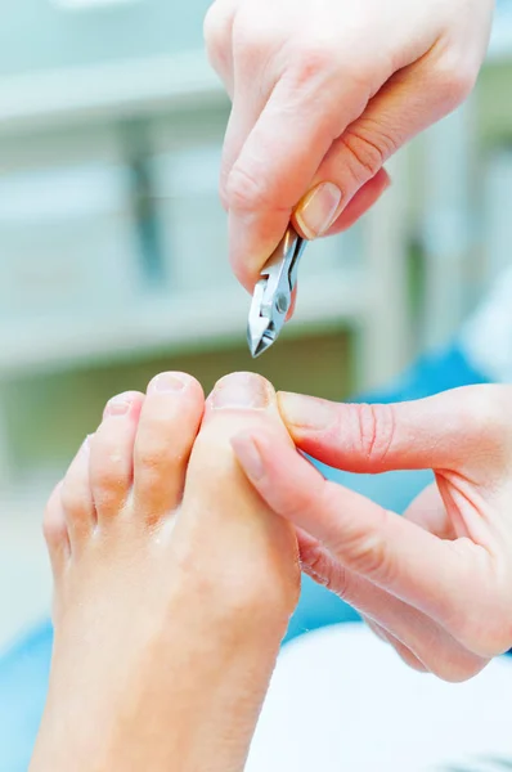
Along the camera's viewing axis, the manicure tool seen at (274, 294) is 36.0 centimetres out.
